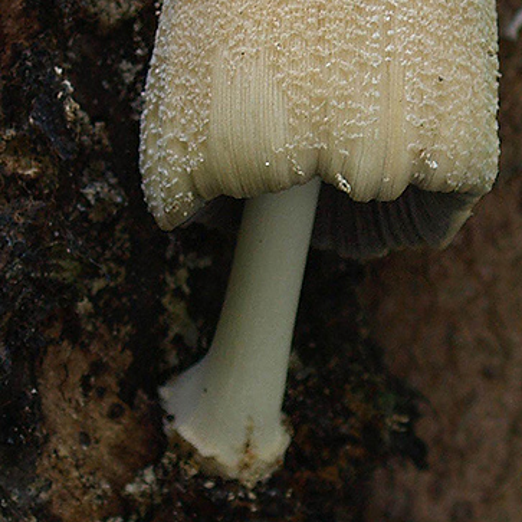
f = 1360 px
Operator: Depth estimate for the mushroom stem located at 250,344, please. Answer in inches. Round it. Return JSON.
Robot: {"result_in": 5}
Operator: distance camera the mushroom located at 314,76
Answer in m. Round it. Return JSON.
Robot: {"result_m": 0.11}
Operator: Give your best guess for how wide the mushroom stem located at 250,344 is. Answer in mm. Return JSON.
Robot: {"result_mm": 7}
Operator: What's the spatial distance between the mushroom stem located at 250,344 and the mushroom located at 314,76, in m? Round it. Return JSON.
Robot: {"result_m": 0.03}
